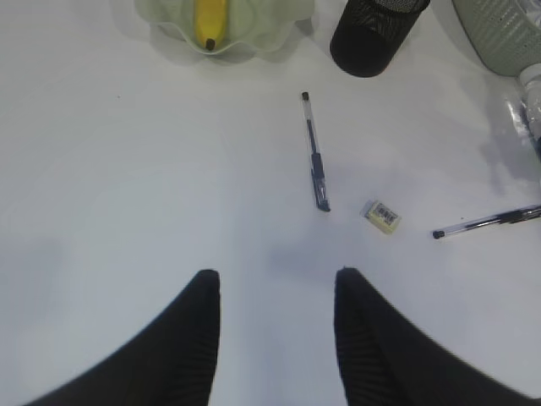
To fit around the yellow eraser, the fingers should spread 3.2 centimeters.
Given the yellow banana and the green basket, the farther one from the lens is the green basket.
